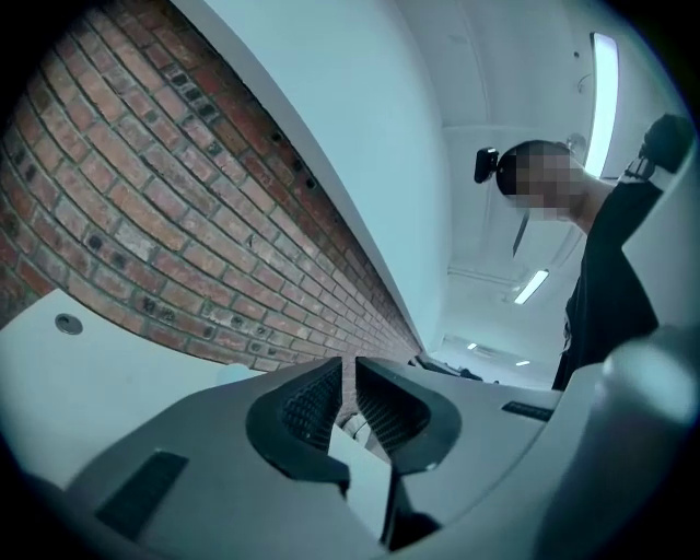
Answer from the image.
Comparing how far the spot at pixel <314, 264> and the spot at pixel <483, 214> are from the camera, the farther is the spot at pixel <483, 214>.
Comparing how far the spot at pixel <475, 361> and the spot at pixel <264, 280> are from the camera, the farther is the spot at pixel <475, 361>.
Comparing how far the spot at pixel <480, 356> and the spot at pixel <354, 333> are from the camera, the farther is the spot at pixel <480, 356>.
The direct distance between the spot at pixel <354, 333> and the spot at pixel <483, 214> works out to 2.2 meters.
